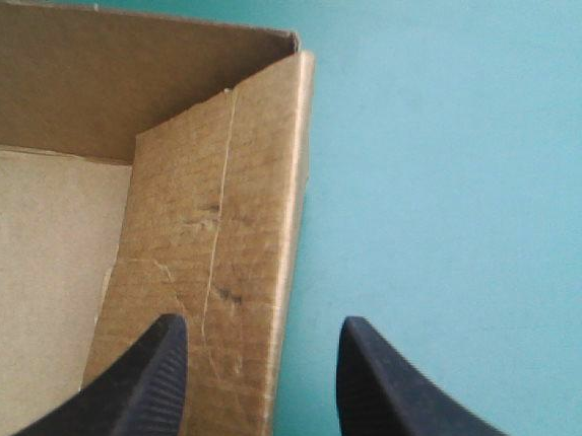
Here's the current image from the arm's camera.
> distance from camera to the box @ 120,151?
10 inches
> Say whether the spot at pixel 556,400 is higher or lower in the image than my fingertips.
Lower
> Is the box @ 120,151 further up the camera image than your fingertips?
Yes
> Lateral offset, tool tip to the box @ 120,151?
Left: 3 inches
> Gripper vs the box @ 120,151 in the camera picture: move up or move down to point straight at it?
Up
